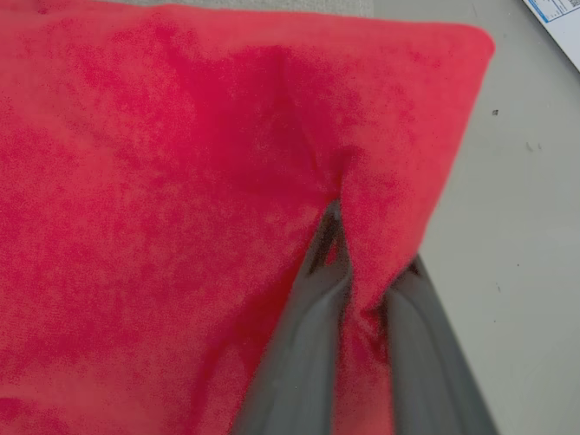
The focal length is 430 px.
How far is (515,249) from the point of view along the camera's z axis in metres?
0.55

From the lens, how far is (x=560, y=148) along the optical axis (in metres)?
0.58

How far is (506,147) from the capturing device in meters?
0.55

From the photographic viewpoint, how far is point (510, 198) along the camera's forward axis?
555 mm

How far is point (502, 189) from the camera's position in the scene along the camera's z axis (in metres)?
0.55

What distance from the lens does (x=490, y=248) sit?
21.41 inches
